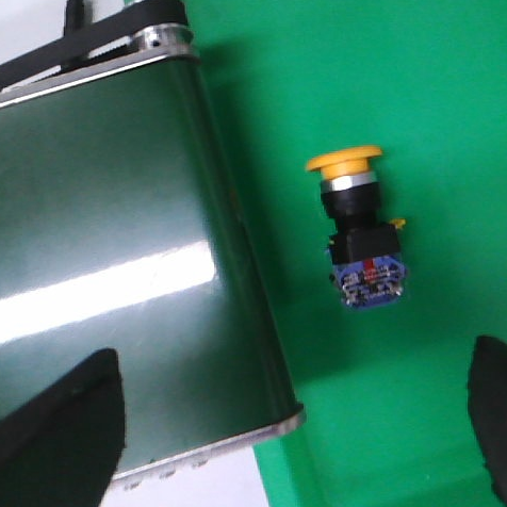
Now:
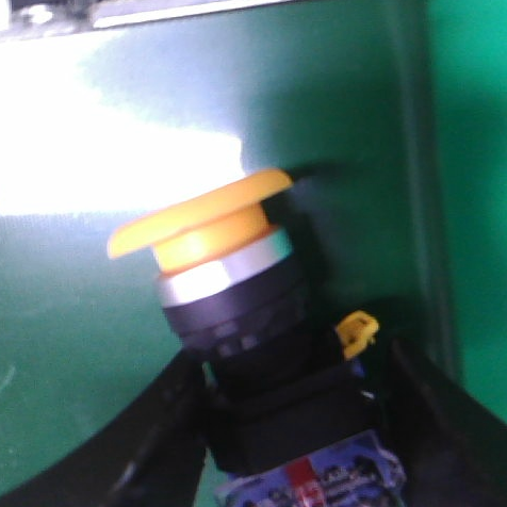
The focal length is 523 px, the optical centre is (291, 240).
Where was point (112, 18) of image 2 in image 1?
[17, 98]
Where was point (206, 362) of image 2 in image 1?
on the gripper
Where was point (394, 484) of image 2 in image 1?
on the gripper
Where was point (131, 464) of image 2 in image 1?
on the gripper
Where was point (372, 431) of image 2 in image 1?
on the gripper
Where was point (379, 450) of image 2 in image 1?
on the gripper
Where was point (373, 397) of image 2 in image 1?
on the gripper
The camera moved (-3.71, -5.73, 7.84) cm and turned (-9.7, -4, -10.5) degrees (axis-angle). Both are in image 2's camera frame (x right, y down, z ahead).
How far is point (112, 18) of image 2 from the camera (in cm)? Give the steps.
Same point in image 1: (17, 98)
Lens distortion: small
Without the rotation = (17, 98) rotated by (9.7, 4, 10.5) degrees = (84, -43)
Parallax in y = -43 - 18 = -61 px
Pixels from centre = -43 - 240 = -283 px
Depth = (focal length × move down - pixels from centre × move ahead) / parallax = (523 × (-5.73) - (-283) × 7.84) / (-61) = (-2996.79 - (-2218.72)) / (-61) = -778.07 / (-61) = 12.8 cm
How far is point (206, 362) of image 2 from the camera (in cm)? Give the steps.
Same point in image 1: it moves with the camera, so can't triangulate
Depth ≈ 10.2 cm
